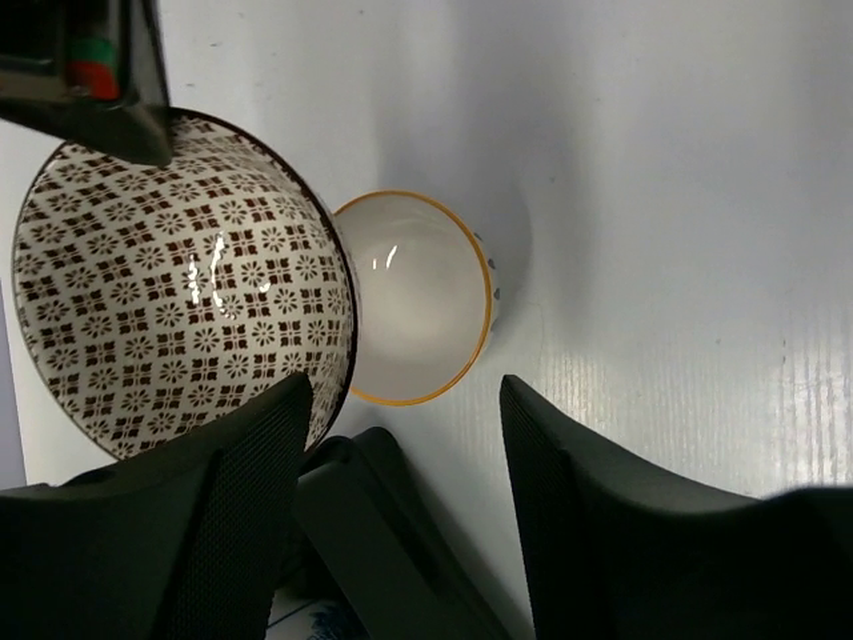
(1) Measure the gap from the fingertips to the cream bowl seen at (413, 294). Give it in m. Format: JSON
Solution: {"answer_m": 0.177}
